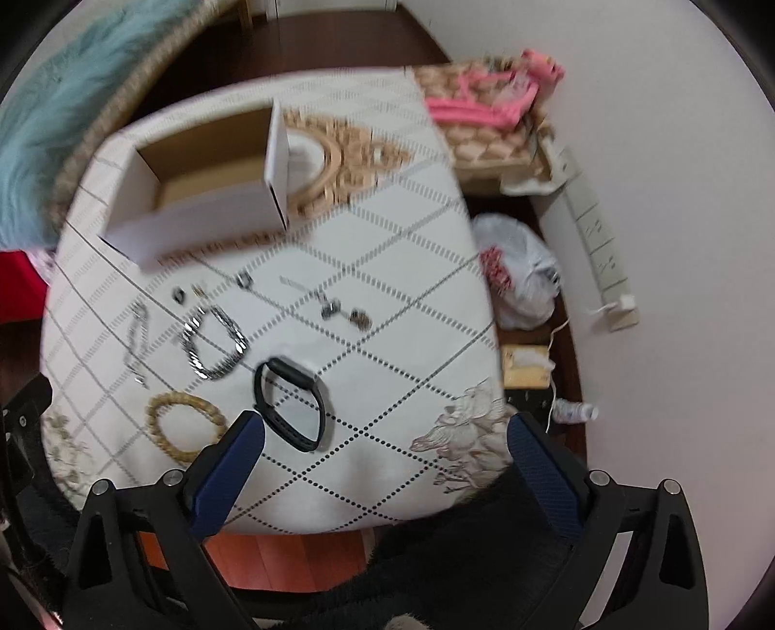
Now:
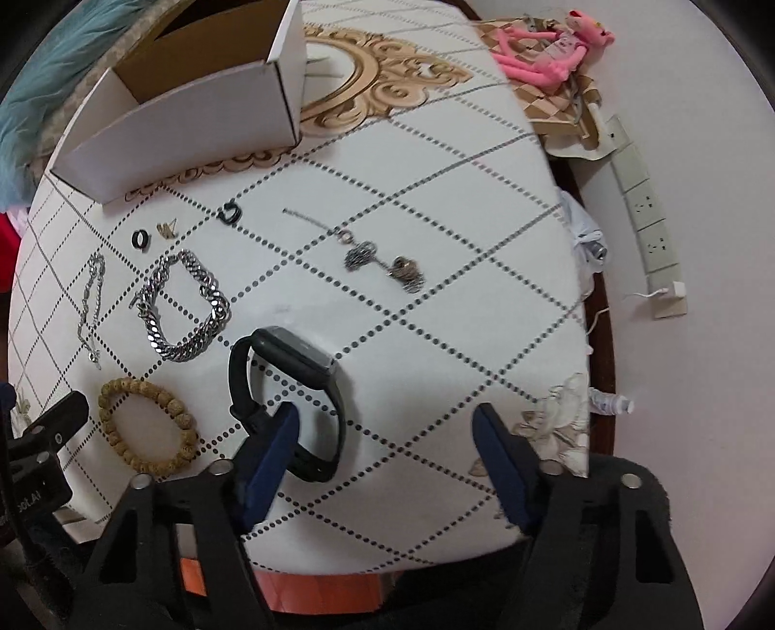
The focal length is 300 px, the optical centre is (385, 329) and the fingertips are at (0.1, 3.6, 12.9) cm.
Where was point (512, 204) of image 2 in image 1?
[434, 264]
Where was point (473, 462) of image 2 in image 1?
[412, 441]
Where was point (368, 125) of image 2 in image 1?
[334, 210]
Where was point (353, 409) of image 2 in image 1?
[329, 406]
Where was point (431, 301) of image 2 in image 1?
[377, 335]
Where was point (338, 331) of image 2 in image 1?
[319, 357]
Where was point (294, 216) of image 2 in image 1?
[287, 282]
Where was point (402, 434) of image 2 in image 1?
[362, 421]
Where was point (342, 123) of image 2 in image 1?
[316, 210]
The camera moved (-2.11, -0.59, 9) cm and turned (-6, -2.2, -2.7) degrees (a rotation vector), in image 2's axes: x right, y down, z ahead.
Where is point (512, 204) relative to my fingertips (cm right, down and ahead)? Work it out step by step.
In image 1: (434, 264)
Lens distortion: too large to triangulate
Depth ≈ 16.5 cm
Right of the camera ≈ 8.0 cm
Down from the camera ≈ -7.9 cm
From the fingertips = (right, down, depth) - fingertips = (8.0, -7.9, 16.5) - (0.1, 3.6, 12.9) = (7.9, -11.5, 3.6) cm
Between the fingers? no
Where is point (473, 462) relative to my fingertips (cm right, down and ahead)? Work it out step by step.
In image 1: (412, 441)
Lens distortion: too large to triangulate
Depth ≈ 14.7 cm
Right of the camera ≈ 4.8 cm
Down from the camera ≈ 7.3 cm
From the fingertips = (right, down, depth) - fingertips = (4.8, 7.3, 14.7) - (0.1, 3.6, 12.9) = (4.7, 3.7, 1.8) cm
Between the fingers? no
